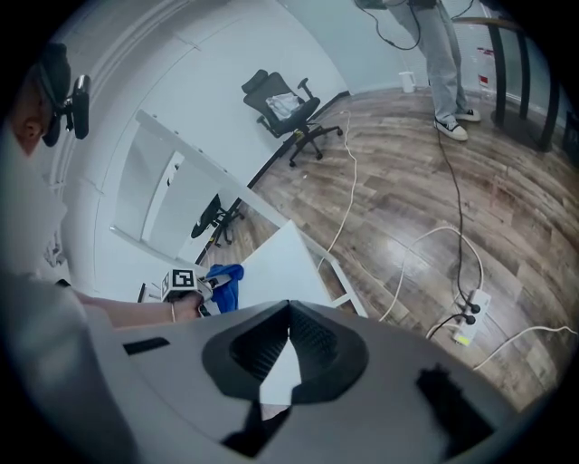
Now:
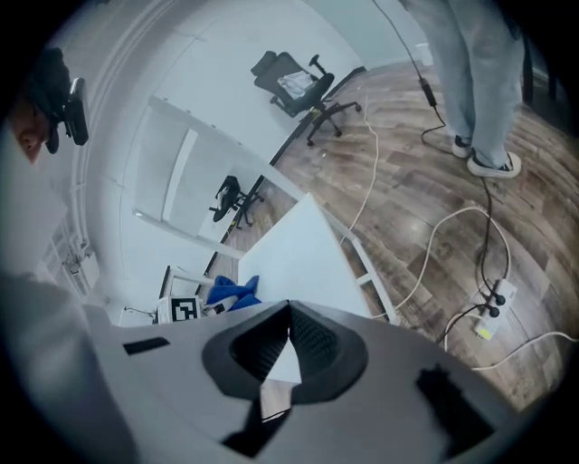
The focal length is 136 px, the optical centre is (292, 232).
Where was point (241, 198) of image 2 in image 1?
[220, 214]
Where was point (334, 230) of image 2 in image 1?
[312, 253]
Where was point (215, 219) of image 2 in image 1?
[193, 235]
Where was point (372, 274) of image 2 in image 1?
[350, 293]
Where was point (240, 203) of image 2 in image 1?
[219, 219]
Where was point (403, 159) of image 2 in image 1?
[380, 183]
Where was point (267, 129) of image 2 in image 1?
[251, 147]
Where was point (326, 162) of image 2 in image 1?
[306, 184]
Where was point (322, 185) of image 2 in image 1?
[302, 206]
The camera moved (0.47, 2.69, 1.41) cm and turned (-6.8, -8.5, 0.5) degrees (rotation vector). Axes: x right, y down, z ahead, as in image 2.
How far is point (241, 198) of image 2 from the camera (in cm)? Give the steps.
Same point in image 1: (220, 214)
Lens distortion: small
Without the rotation = (220, 214) rotated by (6.8, 8.5, -0.5) degrees = (243, 199)
Shift in x = 243 - 241 = 2 px, too small to triangulate
Depth: about 183.8 cm
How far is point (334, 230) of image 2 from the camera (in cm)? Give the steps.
Same point in image 1: (312, 253)
Lens distortion: small
Without the rotation = (312, 253) rotated by (6.8, 8.5, -0.5) degrees = (333, 237)
Shift in y = 237 - 230 = 7 px, too small to triangulate
Depth: about 78.0 cm
